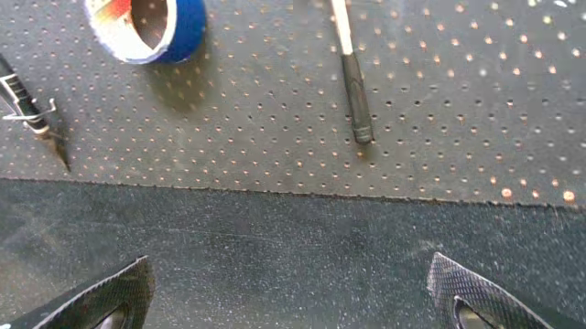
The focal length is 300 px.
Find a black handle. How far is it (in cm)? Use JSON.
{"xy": [352, 76], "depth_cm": 27.3}
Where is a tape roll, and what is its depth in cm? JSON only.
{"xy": [149, 31], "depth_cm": 30.5}
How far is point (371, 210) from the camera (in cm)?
31.1
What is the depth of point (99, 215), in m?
0.35
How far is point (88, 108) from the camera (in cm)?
36.2
